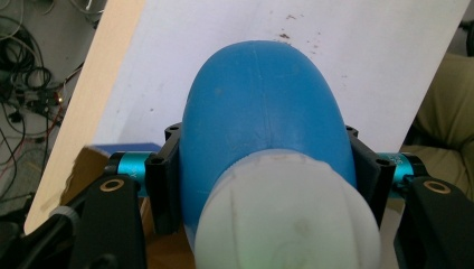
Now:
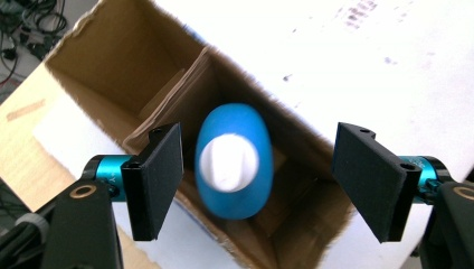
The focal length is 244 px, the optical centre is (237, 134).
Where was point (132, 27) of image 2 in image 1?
[99, 160]
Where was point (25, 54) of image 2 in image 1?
[27, 114]
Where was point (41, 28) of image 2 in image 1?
[31, 86]
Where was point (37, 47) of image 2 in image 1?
[35, 104]
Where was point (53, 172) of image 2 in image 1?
hidden
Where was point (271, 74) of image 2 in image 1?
hidden
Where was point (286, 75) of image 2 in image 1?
hidden
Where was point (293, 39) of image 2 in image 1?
hidden
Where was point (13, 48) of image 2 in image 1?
[16, 111]
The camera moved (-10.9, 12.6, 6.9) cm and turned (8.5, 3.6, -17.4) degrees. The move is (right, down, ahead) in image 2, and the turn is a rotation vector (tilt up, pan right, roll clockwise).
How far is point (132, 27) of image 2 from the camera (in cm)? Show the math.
In image 1: (99, 160)
Lens distortion: small
Corrected for the turn = (99, 160) rotated by (-8.5, -3.6, 17.4) degrees = (69, 151)
Disparity in y = 151 - 27 = 124 px
Pixels from centre = 151 - 134 = 17 px
Depth = (focal length * move down - pixels from centre * move ahead) / disparity = (244 * 12.6 - 17 * 6.9) / 124 = (3074.4 - 117.3) / 124 = 2957.1 / 124 = 23.8 cm
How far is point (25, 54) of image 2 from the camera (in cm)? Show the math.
In image 1: (27, 114)
Lens distortion: small
Corrected for the turn = (27, 114) rotated by (-8.5, -3.6, 17.4) degrees = (15, 83)
Disparity in y = 83 - 54 = 29 px
Pixels from centre = 83 - 134 = -51 px
Depth = (focal length * move down - pixels from centre * move ahead) / disparity = (244 * 12.6 - (-51) * 6.9) / 29 = (3074.4 - (-351.9)) / 29 = 3426.3 / 29 = 118.1 cm
